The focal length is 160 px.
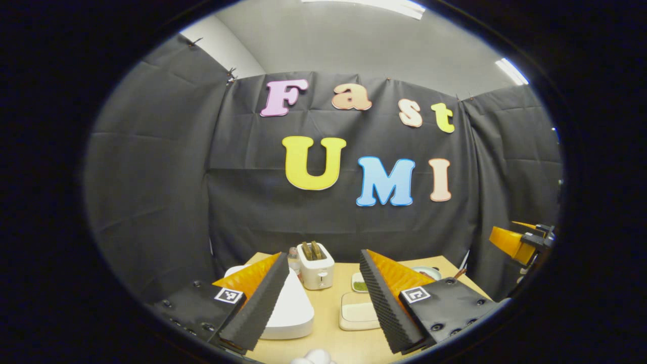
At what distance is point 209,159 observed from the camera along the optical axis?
91.2cm

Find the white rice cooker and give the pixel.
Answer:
[295, 309]

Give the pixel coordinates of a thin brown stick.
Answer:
(459, 273)

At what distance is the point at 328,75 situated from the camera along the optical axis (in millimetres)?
952

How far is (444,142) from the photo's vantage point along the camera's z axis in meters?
0.904

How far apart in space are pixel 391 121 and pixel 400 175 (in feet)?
1.300

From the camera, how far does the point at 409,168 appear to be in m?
0.907

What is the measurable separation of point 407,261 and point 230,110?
1.719 meters

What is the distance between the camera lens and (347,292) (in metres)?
0.573

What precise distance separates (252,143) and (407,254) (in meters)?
1.346

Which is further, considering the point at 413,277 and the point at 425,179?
the point at 425,179

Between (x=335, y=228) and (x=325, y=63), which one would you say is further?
(x=325, y=63)

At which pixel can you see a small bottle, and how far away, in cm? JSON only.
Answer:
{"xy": [293, 257], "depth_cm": 66.3}

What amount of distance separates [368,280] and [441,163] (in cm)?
110.6

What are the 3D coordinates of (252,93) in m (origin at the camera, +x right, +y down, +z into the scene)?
(-0.553, -0.783, 0.959)

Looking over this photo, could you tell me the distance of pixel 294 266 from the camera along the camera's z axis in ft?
2.091

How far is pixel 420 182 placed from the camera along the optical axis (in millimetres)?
906

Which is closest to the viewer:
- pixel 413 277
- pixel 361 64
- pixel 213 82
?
pixel 413 277

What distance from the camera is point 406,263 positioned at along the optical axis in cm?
81.1

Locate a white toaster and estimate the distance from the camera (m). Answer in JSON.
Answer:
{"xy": [316, 265], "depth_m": 0.589}

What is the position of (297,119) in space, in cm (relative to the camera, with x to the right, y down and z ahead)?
(-17.2, -46.8, 94.6)
